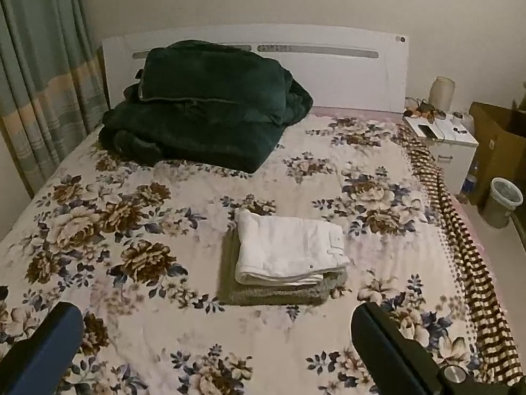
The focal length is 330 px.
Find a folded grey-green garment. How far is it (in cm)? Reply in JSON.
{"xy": [275, 293], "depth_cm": 77.9}
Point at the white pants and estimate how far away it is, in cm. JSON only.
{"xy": [288, 248], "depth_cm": 82.2}
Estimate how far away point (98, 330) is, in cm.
76.9
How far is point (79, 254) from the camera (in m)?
0.978
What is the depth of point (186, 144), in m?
1.326
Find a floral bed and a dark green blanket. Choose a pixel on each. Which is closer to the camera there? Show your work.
Floral bed: pixel (160, 370), depth ≈ 69.0 cm
Dark green blanket: pixel (203, 108), depth ≈ 136.8 cm
Depths: 69.0 < 136.8
Closer: floral bed
